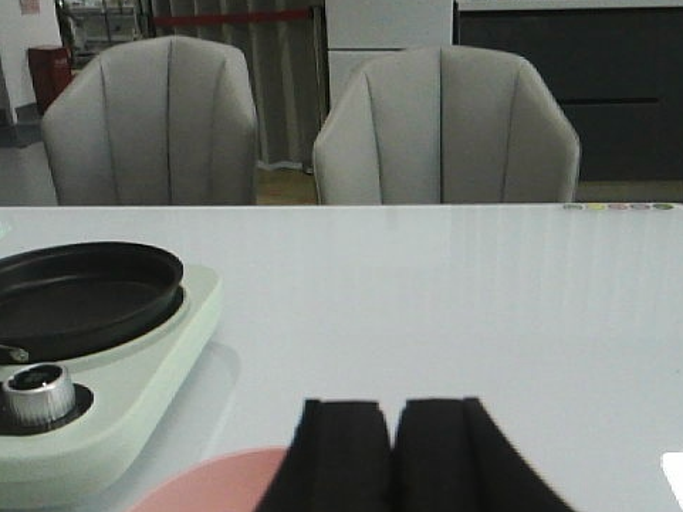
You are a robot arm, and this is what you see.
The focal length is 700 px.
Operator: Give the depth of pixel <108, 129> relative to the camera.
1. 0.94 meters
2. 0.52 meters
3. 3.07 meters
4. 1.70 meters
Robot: 4.
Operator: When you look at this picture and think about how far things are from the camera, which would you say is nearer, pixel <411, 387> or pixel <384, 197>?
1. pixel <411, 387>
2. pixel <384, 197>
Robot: 1.
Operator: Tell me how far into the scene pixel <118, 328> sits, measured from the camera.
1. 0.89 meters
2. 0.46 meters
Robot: 2.
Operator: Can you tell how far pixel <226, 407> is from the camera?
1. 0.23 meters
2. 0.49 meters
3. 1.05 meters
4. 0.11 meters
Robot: 2.
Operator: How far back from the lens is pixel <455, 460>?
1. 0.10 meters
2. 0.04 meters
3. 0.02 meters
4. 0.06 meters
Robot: 1.
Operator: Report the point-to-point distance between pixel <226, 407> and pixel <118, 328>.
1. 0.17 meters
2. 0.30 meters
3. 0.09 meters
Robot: 3.
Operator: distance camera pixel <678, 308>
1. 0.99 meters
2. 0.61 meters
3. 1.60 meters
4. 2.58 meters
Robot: 2.
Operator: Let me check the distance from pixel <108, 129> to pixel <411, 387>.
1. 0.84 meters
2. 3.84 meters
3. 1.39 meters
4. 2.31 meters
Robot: 3.
